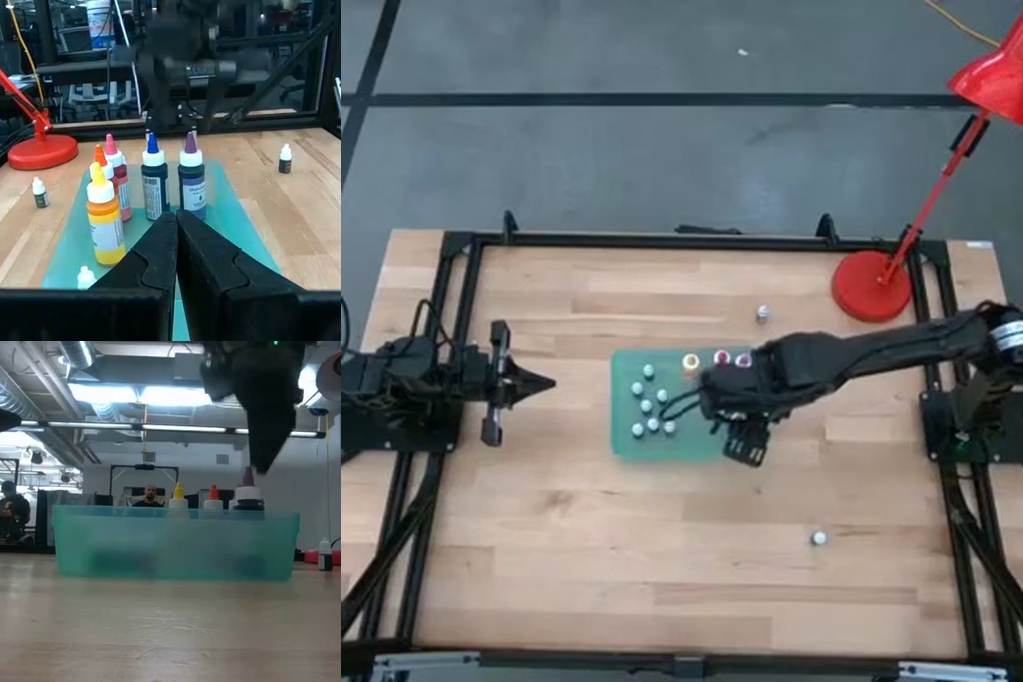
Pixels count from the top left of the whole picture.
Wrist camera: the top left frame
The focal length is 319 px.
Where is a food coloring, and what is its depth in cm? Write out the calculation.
Position in the image: (147, 186)
Edge pixels: (142, 176), (167, 175)
Size in the image = √((167 - 142)² + (176 - 175)²) = 25 px
Actual size ≈ 3.4 cm
Distance = focal length × actual size / size in the image = 319 × 3.4 / 25 = 43.4 cm
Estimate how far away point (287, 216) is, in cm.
41.9
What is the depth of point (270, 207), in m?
0.443
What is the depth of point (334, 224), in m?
0.396
